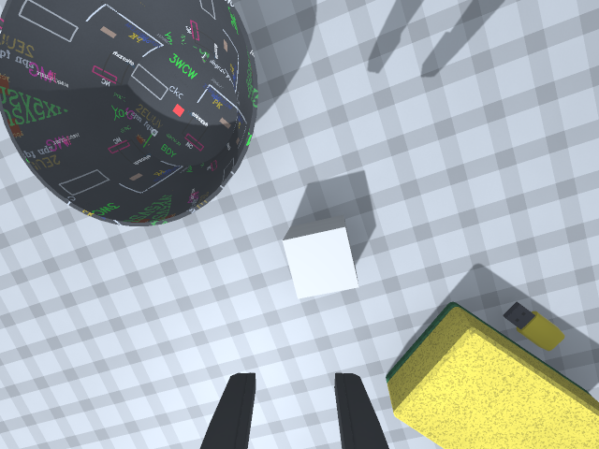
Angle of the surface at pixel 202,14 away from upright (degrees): 23°
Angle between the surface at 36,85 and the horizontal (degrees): 71°
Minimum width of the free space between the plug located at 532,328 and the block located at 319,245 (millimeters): 96 mm
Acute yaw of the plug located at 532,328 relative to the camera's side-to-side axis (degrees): 36°
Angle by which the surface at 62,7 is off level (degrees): 70°
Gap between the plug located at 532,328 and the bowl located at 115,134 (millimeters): 182 mm
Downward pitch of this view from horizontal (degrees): 76°
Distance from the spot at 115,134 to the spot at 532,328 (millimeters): 272 mm
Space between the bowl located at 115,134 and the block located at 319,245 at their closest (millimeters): 43 mm
